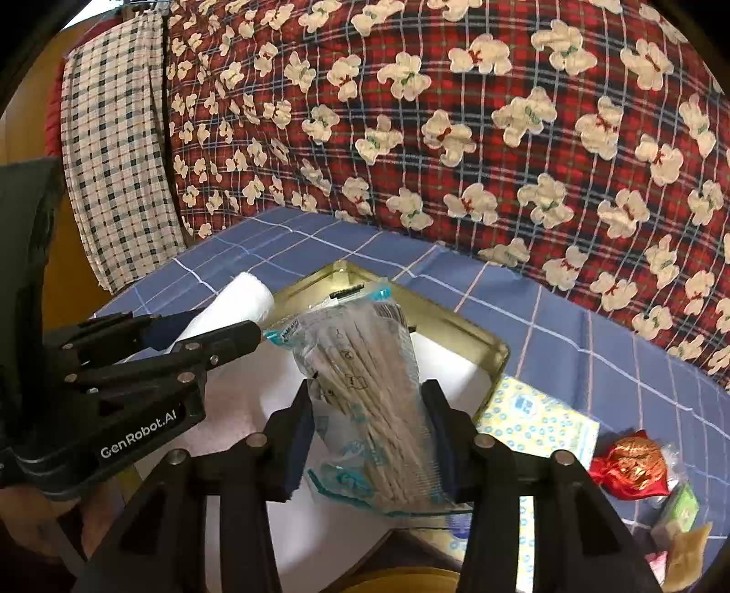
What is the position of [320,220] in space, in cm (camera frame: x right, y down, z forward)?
(-8.8, -17.5, 49.8)

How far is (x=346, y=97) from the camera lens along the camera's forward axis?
0.32 meters

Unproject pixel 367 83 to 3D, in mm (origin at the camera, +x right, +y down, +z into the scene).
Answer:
(-2, -315, 288)

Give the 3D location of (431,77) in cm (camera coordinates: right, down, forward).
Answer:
(7.7, -28.8, 24.4)

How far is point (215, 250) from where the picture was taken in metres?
0.42

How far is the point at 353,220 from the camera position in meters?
0.49

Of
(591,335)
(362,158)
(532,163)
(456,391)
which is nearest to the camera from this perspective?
(456,391)

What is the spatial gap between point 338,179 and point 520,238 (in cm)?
30.6

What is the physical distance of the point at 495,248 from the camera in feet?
1.20

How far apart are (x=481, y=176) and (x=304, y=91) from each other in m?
0.31

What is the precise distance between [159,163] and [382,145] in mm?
760

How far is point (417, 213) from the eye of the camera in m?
0.40

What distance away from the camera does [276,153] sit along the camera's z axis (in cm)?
48.1

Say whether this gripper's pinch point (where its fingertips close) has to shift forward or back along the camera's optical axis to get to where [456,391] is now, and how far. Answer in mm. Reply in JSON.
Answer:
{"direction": "forward", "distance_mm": 94}

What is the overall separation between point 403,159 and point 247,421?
0.37 m

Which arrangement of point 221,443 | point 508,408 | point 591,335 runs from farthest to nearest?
1. point 591,335
2. point 221,443
3. point 508,408

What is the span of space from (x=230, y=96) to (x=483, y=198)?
55.8 centimetres

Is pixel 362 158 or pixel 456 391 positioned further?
pixel 362 158

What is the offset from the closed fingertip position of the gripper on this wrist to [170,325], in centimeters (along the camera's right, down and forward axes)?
(-11.6, -3.0, 0.5)

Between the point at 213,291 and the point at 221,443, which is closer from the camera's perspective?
the point at 221,443

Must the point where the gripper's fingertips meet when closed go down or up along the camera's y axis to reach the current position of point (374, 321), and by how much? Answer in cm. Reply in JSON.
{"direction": "up", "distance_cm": 3.3}

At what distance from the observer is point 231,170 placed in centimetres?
59.5

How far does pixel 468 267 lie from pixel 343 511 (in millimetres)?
335

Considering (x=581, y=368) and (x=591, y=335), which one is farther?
(x=591, y=335)

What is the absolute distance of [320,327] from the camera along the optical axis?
0.388 feet

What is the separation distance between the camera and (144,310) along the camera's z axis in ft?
1.00

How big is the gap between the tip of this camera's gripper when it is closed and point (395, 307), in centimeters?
4.2
